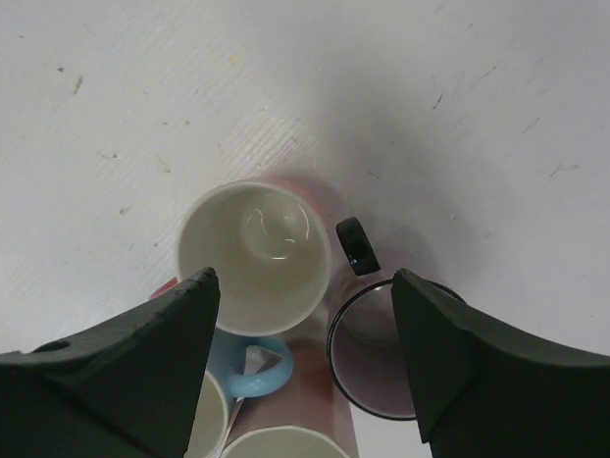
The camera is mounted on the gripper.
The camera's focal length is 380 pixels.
[request] Depth of the point at x=120, y=378 from the viewer, in mm?
[reply] 71 millimetres
[request] At what distance from the camera does the point at x=437, y=422 appear, in mm?
[reply] 97 millimetres
[request] In the actual world, the point at x=423, y=54 is how far from the point at x=437, y=422, in mm?
[reply] 247 millimetres
[request] Find the depth of the point at x=361, y=405. I need it in mm.
[reply] 223 millimetres
[request] What is the direct line distance between the point at x=120, y=378 and the point at x=332, y=36, in mm?
[reply] 262 millimetres
[request] From the camera's point of view, how much farther is the point at x=332, y=36 than the point at x=141, y=436, in mm?
[reply] 188 millimetres
